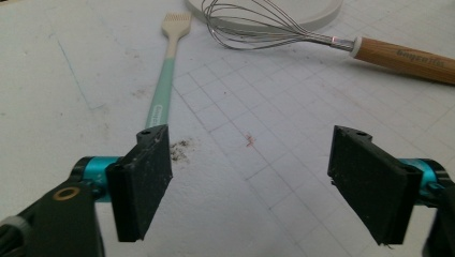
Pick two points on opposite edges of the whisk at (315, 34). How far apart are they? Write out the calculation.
Actual size ≈ 22.6 cm
Opposite edges: (205, 17), (434, 53)
Size in the image = √((434 − 205)² + (53 − 17)²) = 232 px
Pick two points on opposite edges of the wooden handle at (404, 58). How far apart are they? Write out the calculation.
Actual size ≈ 2.0 cm
Opposite edges: (402, 71), (407, 48)
Size in the image = √((407 − 402)² + (71 − 48)²) = 24 px
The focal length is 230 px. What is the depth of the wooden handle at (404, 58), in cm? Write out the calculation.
Distance from the camera = focal length × actual size ÷ size in the image = 230 × 2.0 ÷ 24 = 19.2 cm
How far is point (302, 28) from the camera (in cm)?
24.8
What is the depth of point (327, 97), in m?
0.201
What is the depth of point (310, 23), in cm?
25.6
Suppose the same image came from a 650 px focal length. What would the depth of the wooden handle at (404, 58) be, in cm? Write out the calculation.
Distance from the camera = focal length × actual size ÷ size in the image = 650 × 2.0 ÷ 24 = 54.2 cm
